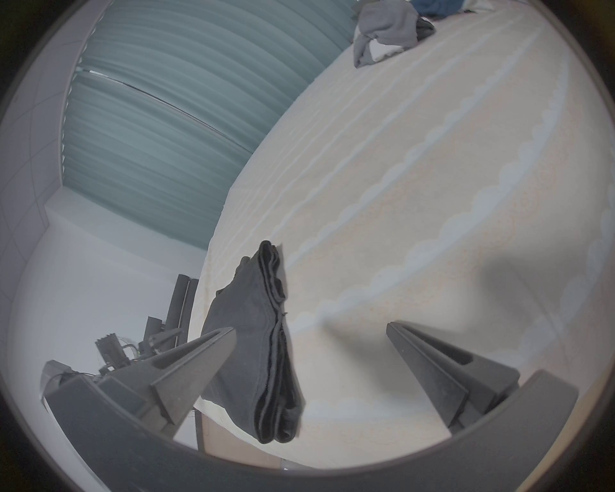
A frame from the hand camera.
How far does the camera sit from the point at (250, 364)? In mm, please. Approximately 156 millimeters.
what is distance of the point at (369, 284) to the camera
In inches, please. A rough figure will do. The point at (369, 284) sits about 4 inches away.
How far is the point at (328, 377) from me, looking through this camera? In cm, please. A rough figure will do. 10 centimeters.
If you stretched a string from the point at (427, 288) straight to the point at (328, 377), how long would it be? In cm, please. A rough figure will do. ~9 centimeters
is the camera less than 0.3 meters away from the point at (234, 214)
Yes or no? No
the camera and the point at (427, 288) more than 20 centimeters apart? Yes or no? No
